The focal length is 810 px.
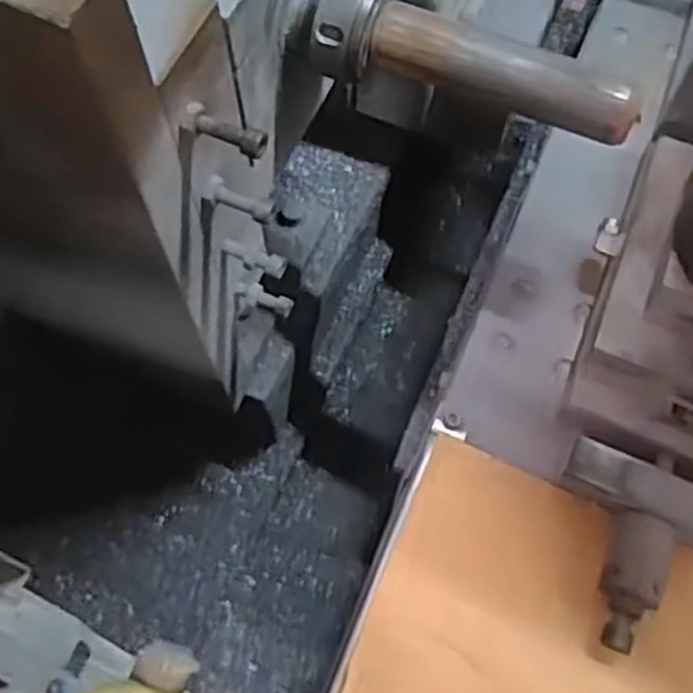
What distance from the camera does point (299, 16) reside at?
0.389 m

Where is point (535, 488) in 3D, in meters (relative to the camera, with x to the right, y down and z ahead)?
(0.102, 0.073, 0.467)

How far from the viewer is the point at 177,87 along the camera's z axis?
1.017 feet

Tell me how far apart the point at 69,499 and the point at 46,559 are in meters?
0.078

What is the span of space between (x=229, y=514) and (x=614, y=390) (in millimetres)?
397

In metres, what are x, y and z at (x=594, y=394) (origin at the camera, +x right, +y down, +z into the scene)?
(0.138, 0.023, 0.471)

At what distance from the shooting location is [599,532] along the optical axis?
0.465 meters

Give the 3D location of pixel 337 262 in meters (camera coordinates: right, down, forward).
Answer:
(-0.009, -0.075, 0.679)

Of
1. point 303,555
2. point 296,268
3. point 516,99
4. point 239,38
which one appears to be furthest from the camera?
point 303,555

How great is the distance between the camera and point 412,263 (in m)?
0.990

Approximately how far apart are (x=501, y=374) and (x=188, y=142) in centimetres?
25.3

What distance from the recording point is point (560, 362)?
1.642 ft

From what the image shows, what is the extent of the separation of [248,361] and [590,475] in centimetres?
27.5

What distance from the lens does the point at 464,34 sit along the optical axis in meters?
0.372

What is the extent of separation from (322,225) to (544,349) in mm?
235

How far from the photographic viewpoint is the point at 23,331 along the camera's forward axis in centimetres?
68.7

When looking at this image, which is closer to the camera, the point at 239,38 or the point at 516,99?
the point at 239,38

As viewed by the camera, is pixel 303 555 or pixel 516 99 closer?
pixel 516 99

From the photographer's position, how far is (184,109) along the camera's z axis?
0.322 m

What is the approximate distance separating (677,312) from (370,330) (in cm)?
46.6

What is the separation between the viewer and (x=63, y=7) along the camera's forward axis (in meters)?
0.224

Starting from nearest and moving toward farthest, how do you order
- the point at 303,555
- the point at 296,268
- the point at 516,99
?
1. the point at 516,99
2. the point at 296,268
3. the point at 303,555
